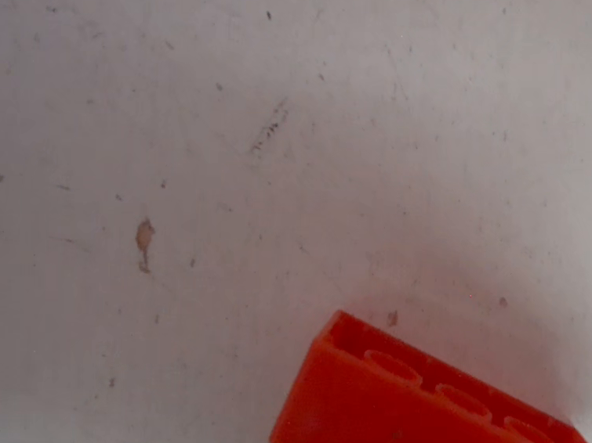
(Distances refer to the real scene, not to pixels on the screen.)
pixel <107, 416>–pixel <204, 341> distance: 1 in
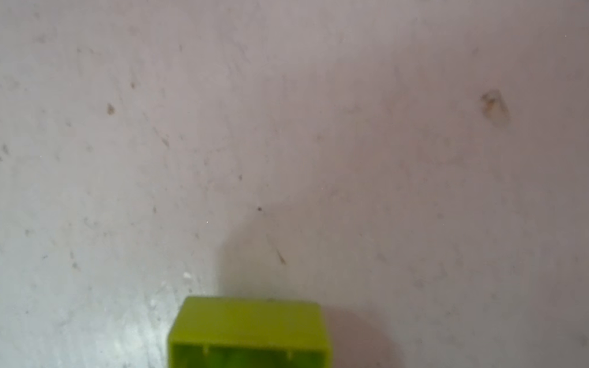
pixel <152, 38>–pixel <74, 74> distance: 1 in
